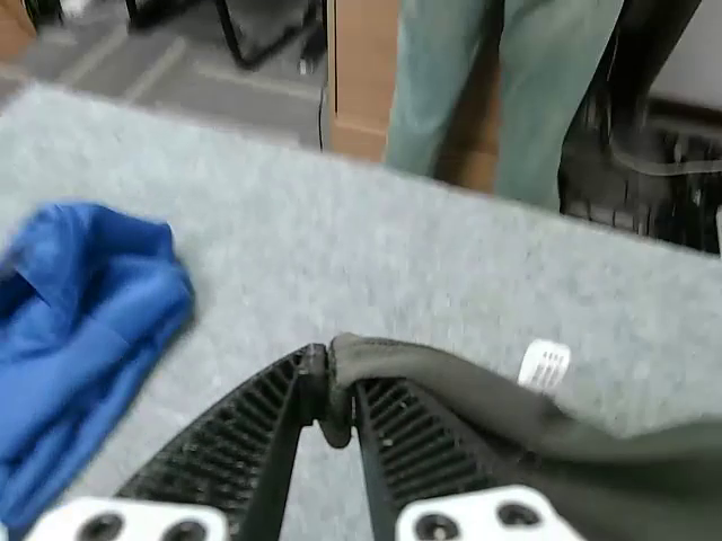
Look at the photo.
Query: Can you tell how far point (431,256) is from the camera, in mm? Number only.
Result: 377
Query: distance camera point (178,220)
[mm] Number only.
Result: 388
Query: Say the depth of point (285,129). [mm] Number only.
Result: 1482
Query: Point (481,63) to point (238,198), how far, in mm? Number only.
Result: 724
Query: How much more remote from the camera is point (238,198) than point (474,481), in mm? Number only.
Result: 319
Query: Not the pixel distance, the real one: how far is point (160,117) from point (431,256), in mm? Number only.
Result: 265
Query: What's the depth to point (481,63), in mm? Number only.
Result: 958
